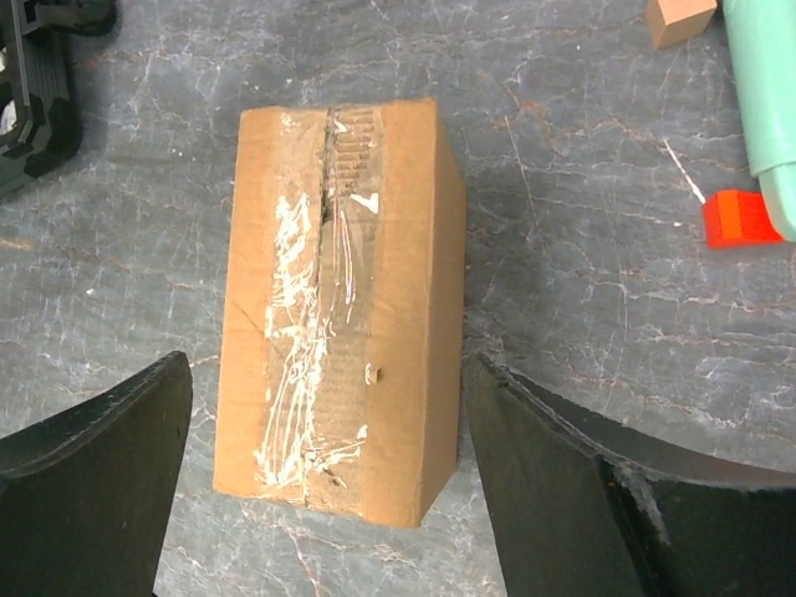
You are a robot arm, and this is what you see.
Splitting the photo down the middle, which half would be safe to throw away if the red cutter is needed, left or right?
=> left
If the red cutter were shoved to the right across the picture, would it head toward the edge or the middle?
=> the edge
